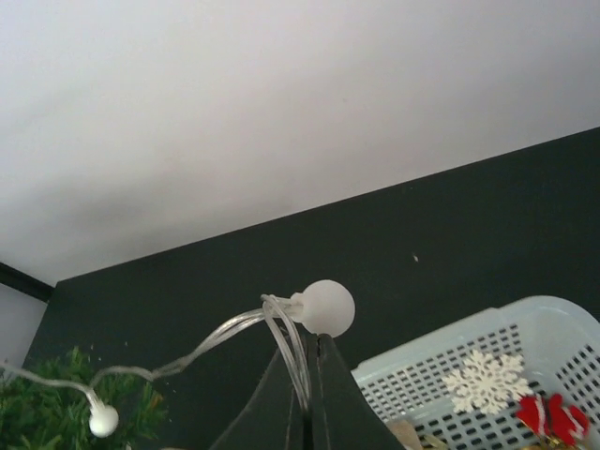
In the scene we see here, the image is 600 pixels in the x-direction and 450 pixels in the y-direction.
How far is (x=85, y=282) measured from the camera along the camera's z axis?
2.626ft

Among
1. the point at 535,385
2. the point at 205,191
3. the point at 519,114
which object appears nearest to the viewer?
the point at 535,385

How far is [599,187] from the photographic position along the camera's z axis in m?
0.467

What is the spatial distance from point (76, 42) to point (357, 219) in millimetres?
438

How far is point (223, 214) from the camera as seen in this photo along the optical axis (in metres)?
0.659

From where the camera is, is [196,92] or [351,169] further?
[351,169]

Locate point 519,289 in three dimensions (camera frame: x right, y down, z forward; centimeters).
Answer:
(26.9, 7.6, 43.8)

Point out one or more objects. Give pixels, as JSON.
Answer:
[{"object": "bulb", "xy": [329, 307]}]

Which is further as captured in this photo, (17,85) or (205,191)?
(205,191)

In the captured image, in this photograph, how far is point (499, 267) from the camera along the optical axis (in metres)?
0.461

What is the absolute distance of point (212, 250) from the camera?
69.1 cm

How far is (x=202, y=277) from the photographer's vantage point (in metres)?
0.664

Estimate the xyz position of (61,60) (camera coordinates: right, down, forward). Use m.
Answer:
(-0.274, -0.193, 0.422)

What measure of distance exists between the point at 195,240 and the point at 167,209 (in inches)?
3.94

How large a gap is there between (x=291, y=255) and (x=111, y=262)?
1.413 feet

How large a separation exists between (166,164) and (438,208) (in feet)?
1.361

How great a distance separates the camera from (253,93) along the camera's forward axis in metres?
0.463

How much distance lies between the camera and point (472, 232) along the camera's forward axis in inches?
19.77
